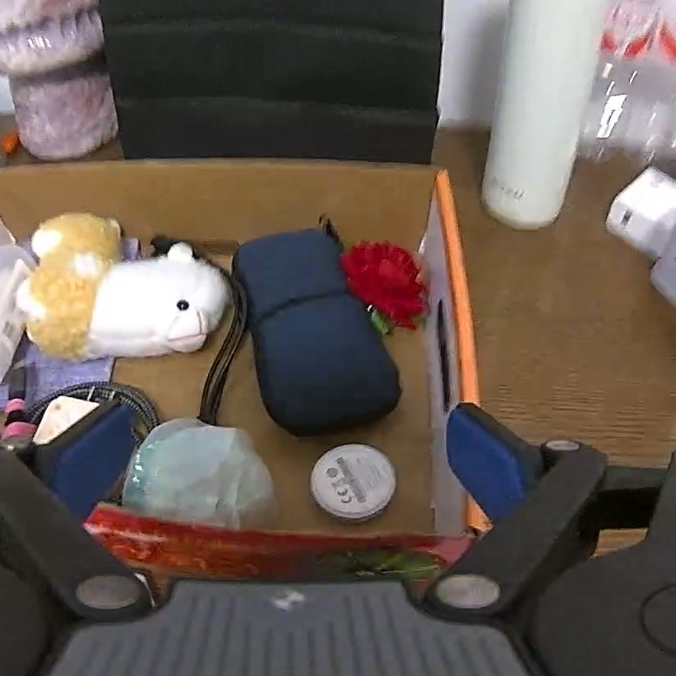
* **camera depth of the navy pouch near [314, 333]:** 322 millimetres
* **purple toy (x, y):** No purple toy in view
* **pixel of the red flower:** [388, 284]
